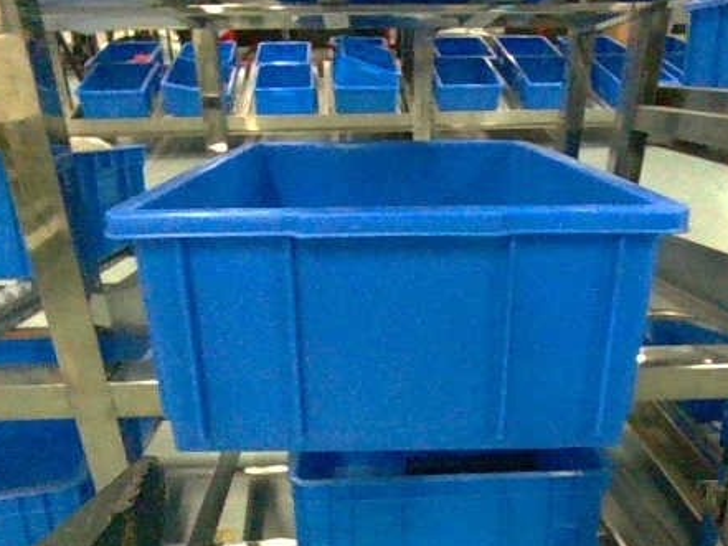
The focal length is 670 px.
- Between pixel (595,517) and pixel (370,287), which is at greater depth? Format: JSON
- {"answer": "pixel (595,517)"}
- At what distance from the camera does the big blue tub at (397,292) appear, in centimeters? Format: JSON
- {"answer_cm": 41.1}
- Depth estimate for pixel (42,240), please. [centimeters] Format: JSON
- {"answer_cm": 52.0}
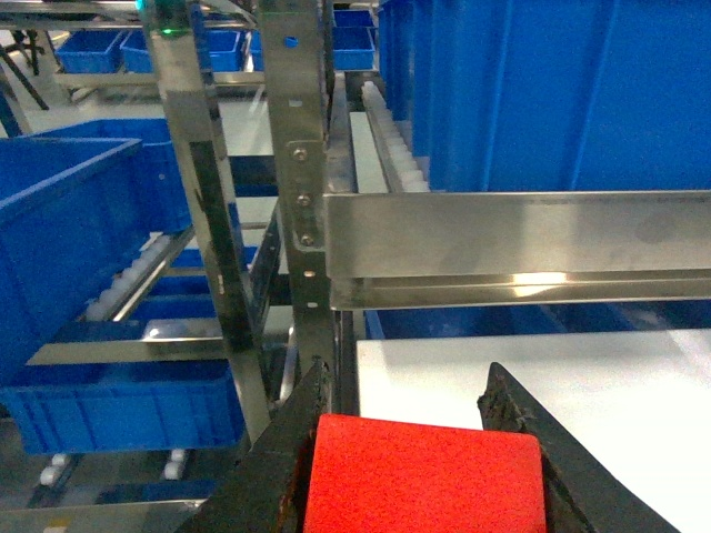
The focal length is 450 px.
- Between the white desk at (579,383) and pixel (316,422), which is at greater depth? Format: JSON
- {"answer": "white desk at (579,383)"}
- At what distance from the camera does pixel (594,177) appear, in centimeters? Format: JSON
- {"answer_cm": 33.3}
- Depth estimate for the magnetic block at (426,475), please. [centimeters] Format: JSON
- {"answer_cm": 6.5}
